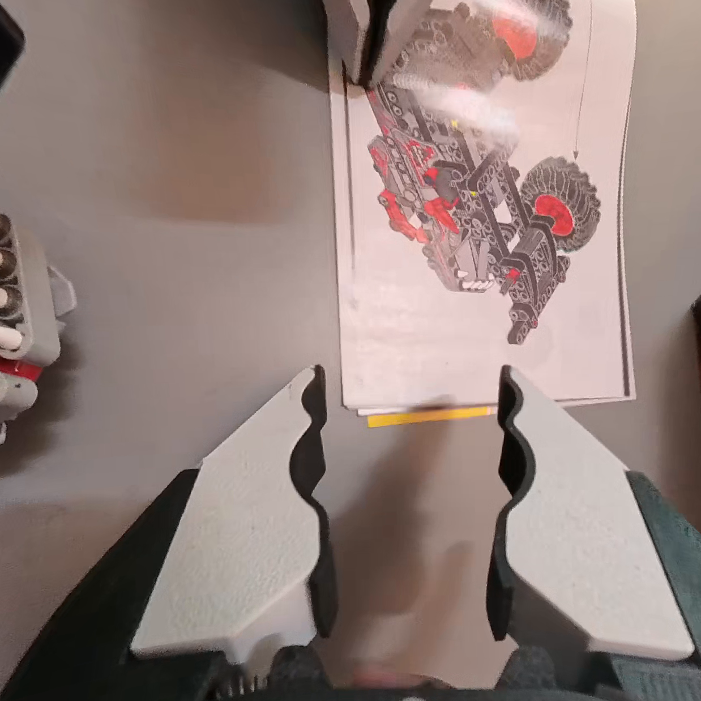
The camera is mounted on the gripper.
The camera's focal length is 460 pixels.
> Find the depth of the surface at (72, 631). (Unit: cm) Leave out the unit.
6.4
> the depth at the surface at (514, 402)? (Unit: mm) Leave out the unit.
111
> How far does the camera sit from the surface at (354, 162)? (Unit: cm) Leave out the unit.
18.3
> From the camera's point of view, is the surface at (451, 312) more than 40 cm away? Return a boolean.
false
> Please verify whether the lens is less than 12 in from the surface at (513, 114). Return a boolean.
true
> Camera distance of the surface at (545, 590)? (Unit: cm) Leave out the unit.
6.0
